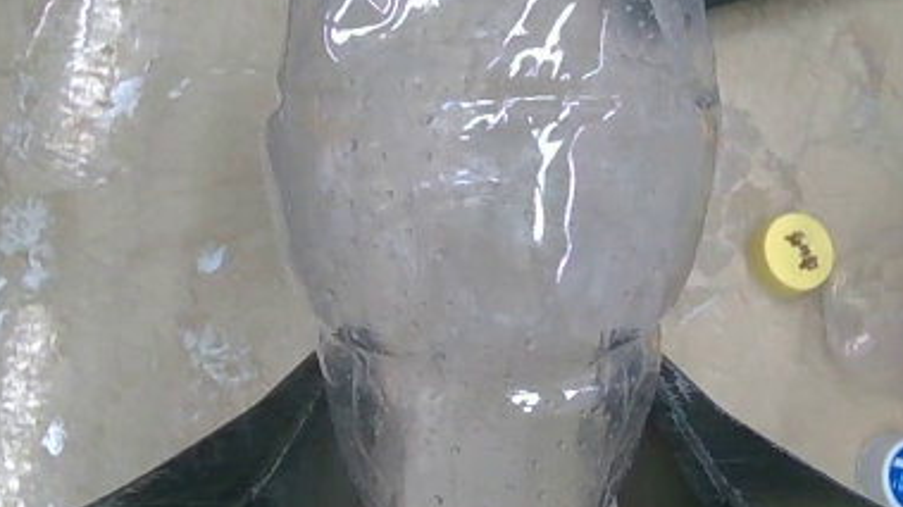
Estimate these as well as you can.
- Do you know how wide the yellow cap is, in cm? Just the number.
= 3.0
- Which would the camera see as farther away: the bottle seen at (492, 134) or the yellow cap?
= yellow cap
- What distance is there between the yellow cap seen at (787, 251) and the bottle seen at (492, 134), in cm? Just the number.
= 27.4
